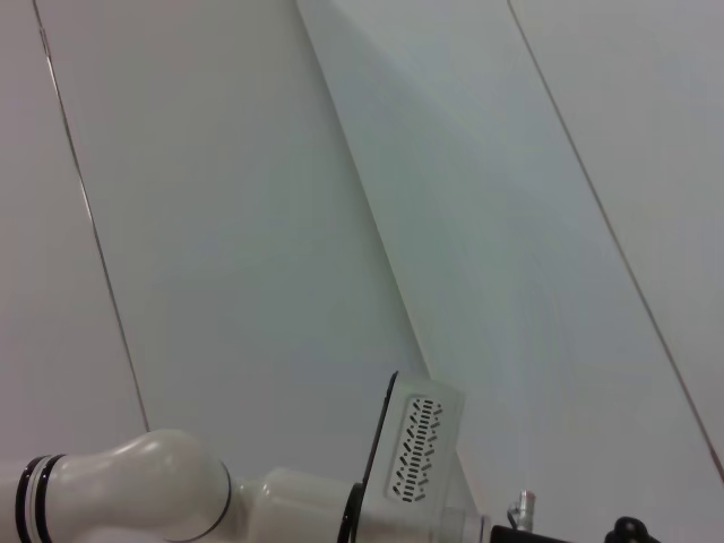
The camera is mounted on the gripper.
The estimated depth of the surface at <205, 327> from the camera is 0.825 m.
The camera is separated from the surface at <696, 341> by 0.604 m.
Relative to the camera, the surface at <535, 216> sits at a depth of 0.739 m.
The surface at <558, 267> sits 0.727 m from the camera.
The camera's distance to the surface at <60, 191> comes out to 0.796 m.
The surface at <359, 382> lies at a distance from the surface at <60, 191> of about 0.430 m.
The actual distance between the surface at <455, 96> and the surface at <535, 216> is close to 0.175 m.
The distance from the surface at <205, 327> to the surface at <558, 267> is 0.415 m.
